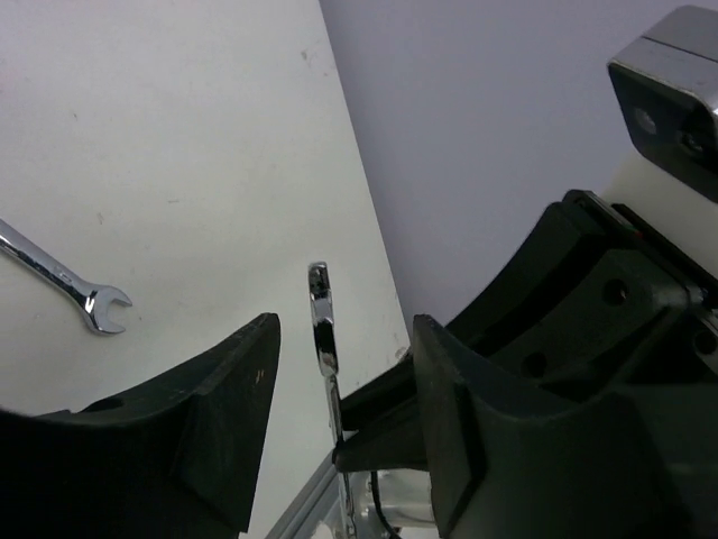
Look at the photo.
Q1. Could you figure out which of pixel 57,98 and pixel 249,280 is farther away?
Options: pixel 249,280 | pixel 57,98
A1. pixel 249,280

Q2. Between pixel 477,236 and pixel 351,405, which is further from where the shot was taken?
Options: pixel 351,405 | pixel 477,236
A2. pixel 477,236

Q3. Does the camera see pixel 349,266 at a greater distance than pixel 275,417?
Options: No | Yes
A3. Yes

